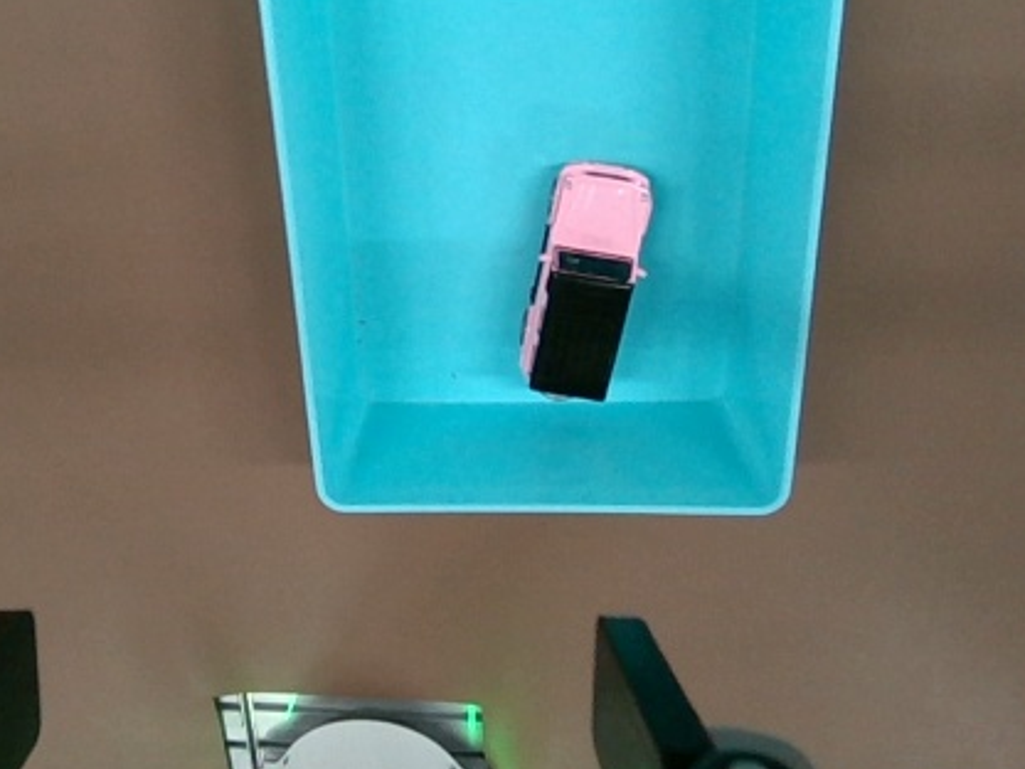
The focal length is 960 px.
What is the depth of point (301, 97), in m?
0.458
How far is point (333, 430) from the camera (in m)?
0.516
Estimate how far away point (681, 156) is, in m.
0.515
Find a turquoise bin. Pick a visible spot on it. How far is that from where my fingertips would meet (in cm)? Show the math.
Where the fingertips would meet: at (324, 639), depth ≈ 16.4 cm
Turquoise bin: at (494, 11), depth ≈ 49.8 cm
Ahead = object depth − fingertip depth = 49.8 − 16.4 = 33.4 cm
Right of the fingertips ≈ 6.6 cm
Down from the fingertips ≈ -20.7 cm
Total distance = √(ahead² + right² + down²) = √(33.4² + 6.6² + (-20.7)²) = 39.8 cm
